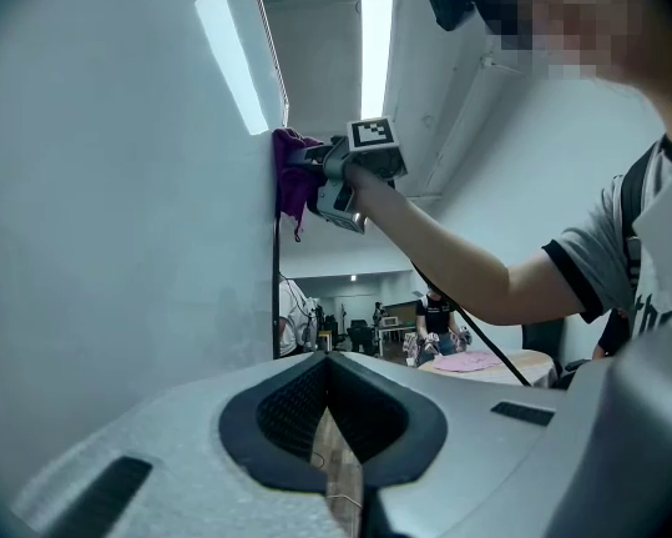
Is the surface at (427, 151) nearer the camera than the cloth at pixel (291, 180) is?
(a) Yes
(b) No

(b)

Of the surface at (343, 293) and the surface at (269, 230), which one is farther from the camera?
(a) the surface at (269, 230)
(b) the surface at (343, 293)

(b)

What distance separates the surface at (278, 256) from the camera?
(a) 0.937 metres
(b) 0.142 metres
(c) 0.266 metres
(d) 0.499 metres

(c)

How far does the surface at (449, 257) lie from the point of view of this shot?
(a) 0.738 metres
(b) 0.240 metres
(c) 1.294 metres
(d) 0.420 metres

(b)

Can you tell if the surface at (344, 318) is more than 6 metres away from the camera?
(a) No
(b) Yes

(a)

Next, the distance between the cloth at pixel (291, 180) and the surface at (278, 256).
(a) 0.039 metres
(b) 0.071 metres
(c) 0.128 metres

(c)

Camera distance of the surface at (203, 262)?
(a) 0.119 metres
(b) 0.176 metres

(a)

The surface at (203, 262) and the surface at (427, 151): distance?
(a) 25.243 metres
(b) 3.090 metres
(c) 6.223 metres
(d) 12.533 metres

(b)

